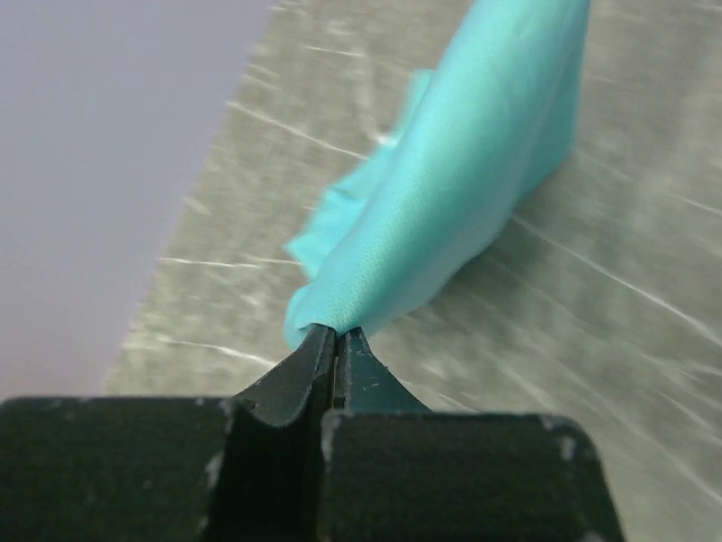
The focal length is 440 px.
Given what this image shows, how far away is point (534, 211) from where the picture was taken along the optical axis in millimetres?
374

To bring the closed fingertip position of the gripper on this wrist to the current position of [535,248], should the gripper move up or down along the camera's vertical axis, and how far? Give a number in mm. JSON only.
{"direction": "up", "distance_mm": 38}

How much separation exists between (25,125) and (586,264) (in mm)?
542

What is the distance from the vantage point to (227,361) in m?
0.48

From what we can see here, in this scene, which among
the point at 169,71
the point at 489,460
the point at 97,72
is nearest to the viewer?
the point at 489,460

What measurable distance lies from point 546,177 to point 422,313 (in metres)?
0.16

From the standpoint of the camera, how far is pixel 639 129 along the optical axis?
0.35 metres

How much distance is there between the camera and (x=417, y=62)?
486 mm

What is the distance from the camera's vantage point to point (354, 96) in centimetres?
51.5

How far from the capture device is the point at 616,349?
1.031ft

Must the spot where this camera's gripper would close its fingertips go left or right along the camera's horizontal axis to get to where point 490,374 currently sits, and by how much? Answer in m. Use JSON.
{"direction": "right", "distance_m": 0.110}

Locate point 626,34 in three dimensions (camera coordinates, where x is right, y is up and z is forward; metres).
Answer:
(0.234, 0.209, 0.382)

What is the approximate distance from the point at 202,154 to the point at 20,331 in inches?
12.11

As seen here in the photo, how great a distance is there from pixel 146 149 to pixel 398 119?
318mm

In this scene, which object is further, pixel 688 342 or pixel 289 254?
pixel 289 254

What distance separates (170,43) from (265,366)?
41.5cm

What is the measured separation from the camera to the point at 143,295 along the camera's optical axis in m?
0.59

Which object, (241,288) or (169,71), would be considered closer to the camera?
(241,288)

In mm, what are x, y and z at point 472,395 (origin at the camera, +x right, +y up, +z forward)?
(90, -97, 352)

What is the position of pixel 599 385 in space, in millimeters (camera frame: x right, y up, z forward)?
(171, -80, 312)

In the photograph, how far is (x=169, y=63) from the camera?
548mm

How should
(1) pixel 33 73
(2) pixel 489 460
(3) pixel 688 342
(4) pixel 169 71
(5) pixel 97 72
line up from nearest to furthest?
(2) pixel 489 460 < (3) pixel 688 342 < (1) pixel 33 73 < (5) pixel 97 72 < (4) pixel 169 71

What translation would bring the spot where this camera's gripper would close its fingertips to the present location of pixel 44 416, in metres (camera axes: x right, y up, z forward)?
(-0.018, 0.007, -0.116)

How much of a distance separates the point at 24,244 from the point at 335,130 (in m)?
0.36

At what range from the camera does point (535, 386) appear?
1.089ft

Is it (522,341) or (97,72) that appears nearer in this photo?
(522,341)

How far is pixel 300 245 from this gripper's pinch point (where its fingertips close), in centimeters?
34.1
